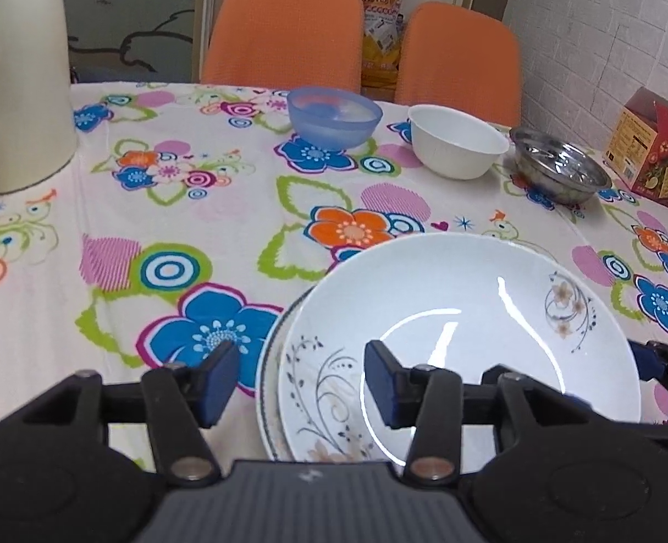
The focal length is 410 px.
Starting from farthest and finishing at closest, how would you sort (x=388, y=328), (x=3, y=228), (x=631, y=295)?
(x=631, y=295) → (x=3, y=228) → (x=388, y=328)

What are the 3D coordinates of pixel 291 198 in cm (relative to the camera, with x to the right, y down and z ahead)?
(-3.5, -5.9, 33.1)

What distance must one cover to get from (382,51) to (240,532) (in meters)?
1.36

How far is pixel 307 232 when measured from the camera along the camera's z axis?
0.993ft

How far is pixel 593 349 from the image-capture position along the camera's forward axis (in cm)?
17.1

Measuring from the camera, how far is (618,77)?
0.74m

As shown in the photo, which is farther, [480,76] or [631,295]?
[480,76]

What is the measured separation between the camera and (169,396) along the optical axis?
81mm

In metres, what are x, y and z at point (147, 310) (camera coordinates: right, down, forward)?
(-0.109, 0.024, 0.221)

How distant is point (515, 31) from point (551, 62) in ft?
0.87

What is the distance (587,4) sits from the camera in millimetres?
787

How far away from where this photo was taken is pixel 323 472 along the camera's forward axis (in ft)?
0.20

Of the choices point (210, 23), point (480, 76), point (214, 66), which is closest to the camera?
point (214, 66)

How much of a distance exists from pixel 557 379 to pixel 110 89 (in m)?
0.58

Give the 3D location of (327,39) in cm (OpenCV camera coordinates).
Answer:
(-0.9, -52.4, 82.5)

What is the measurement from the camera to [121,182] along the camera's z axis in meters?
0.31

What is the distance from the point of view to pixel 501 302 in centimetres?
20.4

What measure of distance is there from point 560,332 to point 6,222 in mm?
384

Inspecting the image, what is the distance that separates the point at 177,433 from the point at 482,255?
6.91 inches

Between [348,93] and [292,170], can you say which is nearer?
[292,170]

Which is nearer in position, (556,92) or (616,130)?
(616,130)

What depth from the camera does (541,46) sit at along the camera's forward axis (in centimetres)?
102.9

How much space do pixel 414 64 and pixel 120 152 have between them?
0.79 metres
